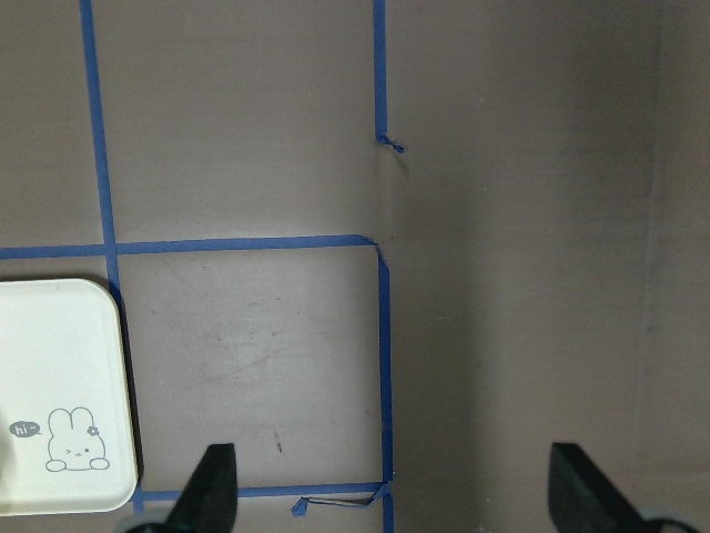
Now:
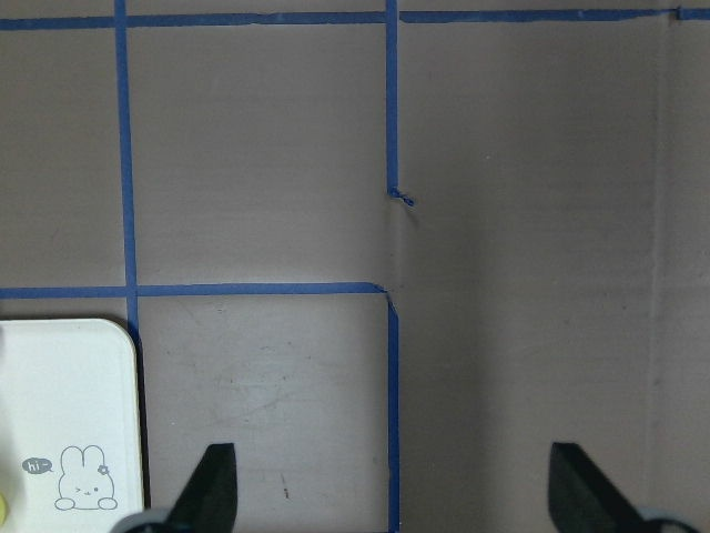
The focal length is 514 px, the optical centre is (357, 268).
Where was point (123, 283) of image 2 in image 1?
[101, 241]
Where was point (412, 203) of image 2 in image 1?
[402, 150]
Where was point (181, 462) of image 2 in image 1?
[172, 421]
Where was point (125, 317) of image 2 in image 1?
[106, 276]
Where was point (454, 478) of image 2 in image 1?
[447, 428]
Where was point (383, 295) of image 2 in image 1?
[373, 248]
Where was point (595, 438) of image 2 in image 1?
[587, 385]
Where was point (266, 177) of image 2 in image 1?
[247, 124]
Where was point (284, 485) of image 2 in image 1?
[277, 440]
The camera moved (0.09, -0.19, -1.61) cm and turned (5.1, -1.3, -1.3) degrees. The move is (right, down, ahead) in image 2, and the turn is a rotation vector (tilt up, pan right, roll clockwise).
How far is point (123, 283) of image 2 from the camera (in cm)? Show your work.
In image 1: (101, 241)
Lens distortion: small
Without the rotation = (101, 241) rotated by (-5.1, 1.3, 1.3) degrees = (116, 281)
Shift in x = 116 − 123 = -7 px, too small to triangulate
Depth ≈ 47.2 cm
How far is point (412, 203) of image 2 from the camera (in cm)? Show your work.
In image 1: (402, 150)
Lens distortion: small
Without the rotation = (402, 150) rotated by (-5.1, 1.3, 1.3) degrees = (415, 198)
Shift in y = 198 − 203 = -5 px, too small to triangulate
Depth ≈ 46.6 cm
